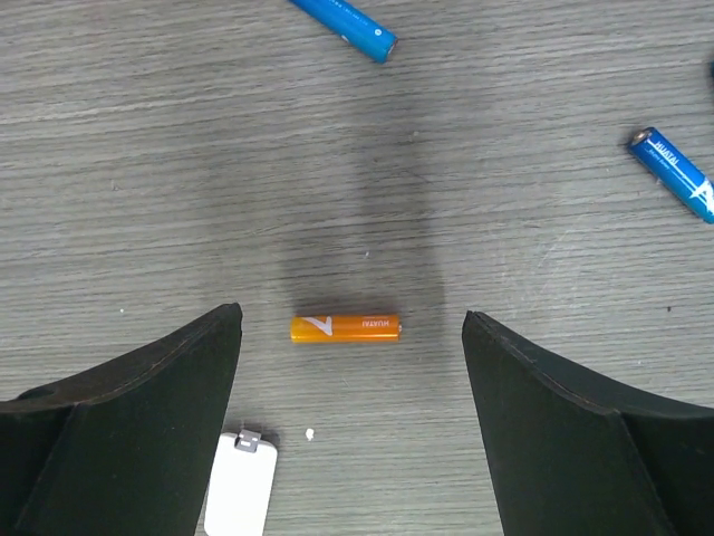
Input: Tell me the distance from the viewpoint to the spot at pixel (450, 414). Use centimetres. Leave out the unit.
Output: 18.6
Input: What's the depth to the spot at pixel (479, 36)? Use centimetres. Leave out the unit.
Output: 15.4
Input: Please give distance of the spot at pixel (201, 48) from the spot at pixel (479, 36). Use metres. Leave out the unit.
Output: 0.101
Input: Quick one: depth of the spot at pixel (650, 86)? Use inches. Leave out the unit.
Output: 6.1
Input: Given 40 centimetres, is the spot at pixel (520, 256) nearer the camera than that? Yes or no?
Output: yes
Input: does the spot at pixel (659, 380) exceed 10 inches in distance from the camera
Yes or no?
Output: no
